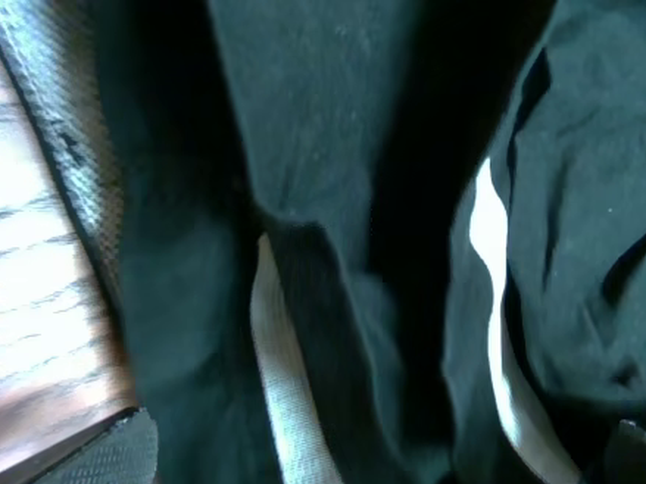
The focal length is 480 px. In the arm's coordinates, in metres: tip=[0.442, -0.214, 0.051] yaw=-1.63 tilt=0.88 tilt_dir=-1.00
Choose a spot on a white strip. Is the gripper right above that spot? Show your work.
White strip: at (309, 483)
Going straight down, the gripper lands at: (305, 407)
Gap right in the image ~ 0.001 m
Gap up in the image ~ -0.017 m
Image right, in the arm's axes = (cos(yaw), sin(yaw)) = (cos(-1.63), sin(-1.63)) = (-0.059, -0.998)
Image up, in the arm's axes = (-sin(yaw), cos(yaw)) = (0.998, -0.059)
Move = gap right * image right + gap up * image up = 0.001 * (-0.059, -0.998) + (-0.017) * (0.998, -0.059) = (-0.017, 0.000) m
Target = tip + move = (0.442, -0.214) + (-0.017, 0.000) = (0.425, -0.214) m
Length of the move = sqrt((-0.017)**2 + 0.000**2) = 0.017 m
Lined up (within 0.02 m)? 0.017 < 0.02, so yes
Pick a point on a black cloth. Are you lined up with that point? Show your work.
Black cloth: at (612, 131)
Going straight down, the gripper lands at: (305, 407)
Gap right in the image ~ 0.089 m
Gap up in the image ~ 0.078 m
Image right, in the arm's axes = (cos(yaw), sin(yaw)) = (cos(-1.63), sin(-1.63)) = (-0.059, -0.998)
Image up, in the arm's axes = (-sin(yaw), cos(yaw)) = (0.998, -0.059)
Move = gap right * image right + gap up * image up = 0.089 * (-0.059, -0.998) + 0.078 * (0.998, -0.059) = (0.073, -0.093) m
Target = tip + move = (0.442, -0.214) + (0.073, -0.093) = (0.515, -0.307) m
Length of the move = sqrt(0.073**2 + (-0.093)**2) = 0.118 m
Lined up (within 0.02 m)? 0.118 >= 0.02, so no
